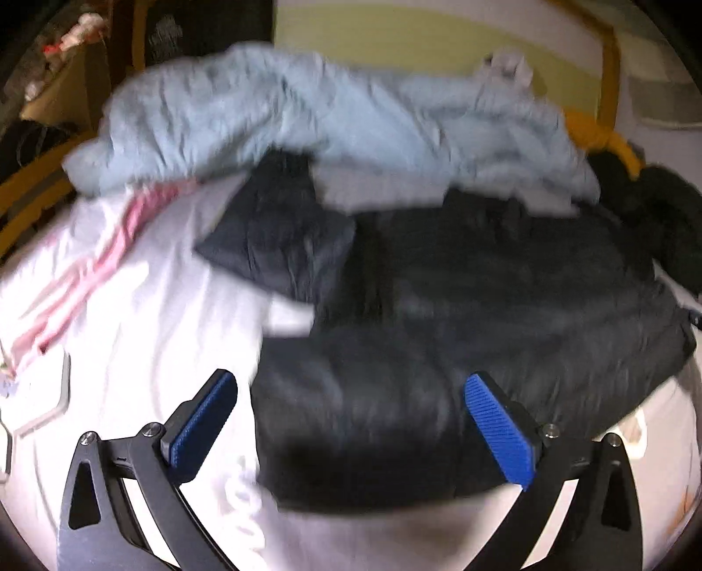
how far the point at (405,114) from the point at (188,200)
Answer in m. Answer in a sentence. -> That's roughly 0.479 metres.
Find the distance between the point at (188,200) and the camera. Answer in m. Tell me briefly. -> 0.468 metres or so.
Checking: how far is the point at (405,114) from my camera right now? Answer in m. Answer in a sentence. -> That's 0.451 metres.
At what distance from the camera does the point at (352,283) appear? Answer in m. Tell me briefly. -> 0.235 metres or so.
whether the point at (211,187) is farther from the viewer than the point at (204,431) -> yes
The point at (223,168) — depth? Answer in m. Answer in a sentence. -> Its depth is about 0.522 metres.
